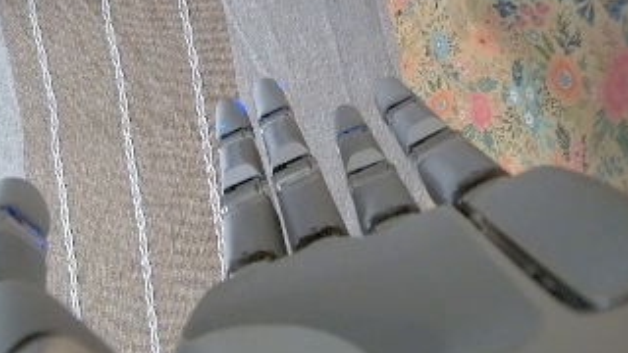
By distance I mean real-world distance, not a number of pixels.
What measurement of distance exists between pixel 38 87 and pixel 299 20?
38.1 centimetres

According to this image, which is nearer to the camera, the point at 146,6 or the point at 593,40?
the point at 593,40

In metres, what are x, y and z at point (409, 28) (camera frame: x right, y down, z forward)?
(0.072, -0.107, 0.340)

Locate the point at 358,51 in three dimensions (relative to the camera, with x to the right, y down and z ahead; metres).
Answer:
(0.054, -0.147, 0.554)

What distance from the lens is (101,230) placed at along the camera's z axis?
1.895 ft

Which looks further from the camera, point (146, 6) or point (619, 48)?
point (146, 6)

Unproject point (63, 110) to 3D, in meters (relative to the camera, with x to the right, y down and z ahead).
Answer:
(-0.354, -0.085, 0.573)

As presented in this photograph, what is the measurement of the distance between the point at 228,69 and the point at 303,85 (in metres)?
0.101

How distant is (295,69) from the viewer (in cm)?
55.8

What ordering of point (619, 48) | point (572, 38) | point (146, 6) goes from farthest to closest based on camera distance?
point (146, 6)
point (572, 38)
point (619, 48)

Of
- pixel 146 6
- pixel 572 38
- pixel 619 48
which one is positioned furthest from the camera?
pixel 146 6

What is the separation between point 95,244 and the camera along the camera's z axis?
57.9cm

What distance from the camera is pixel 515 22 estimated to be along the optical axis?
0.209m

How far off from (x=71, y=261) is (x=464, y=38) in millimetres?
564

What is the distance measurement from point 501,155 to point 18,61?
629 millimetres

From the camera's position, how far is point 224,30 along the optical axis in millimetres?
558

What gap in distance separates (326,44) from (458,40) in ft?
1.040

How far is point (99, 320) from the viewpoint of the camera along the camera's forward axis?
22.91 inches

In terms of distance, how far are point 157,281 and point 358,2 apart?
1.397 feet

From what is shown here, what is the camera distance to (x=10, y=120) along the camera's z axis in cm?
57.8

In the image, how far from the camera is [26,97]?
57.5cm

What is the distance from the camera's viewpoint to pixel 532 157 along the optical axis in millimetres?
240

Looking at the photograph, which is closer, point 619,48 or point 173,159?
point 619,48
